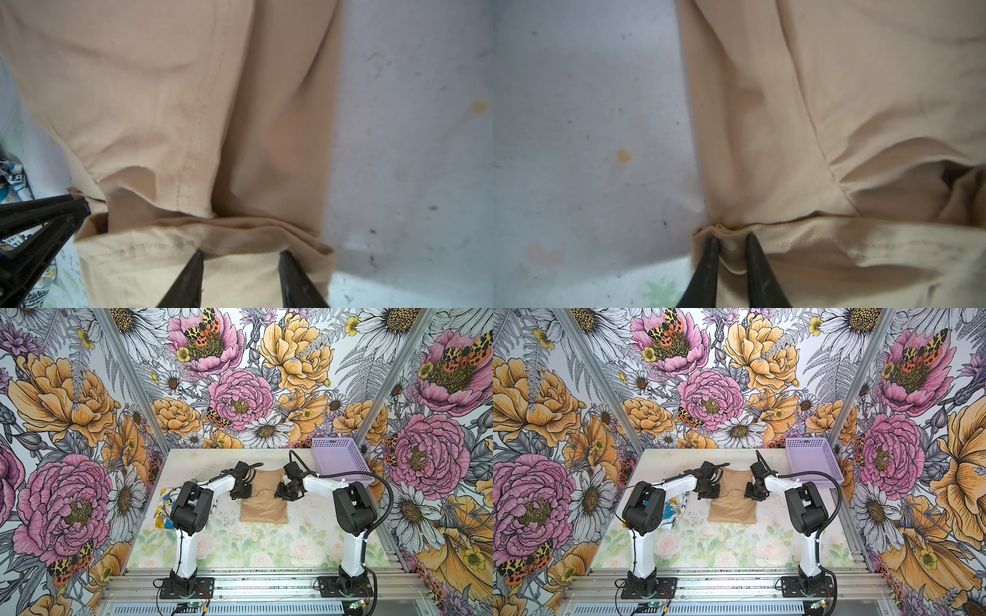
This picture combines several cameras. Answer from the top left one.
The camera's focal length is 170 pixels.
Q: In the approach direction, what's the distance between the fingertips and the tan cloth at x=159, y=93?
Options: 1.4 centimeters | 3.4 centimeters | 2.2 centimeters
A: 3.4 centimeters
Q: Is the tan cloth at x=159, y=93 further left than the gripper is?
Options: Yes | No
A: Yes
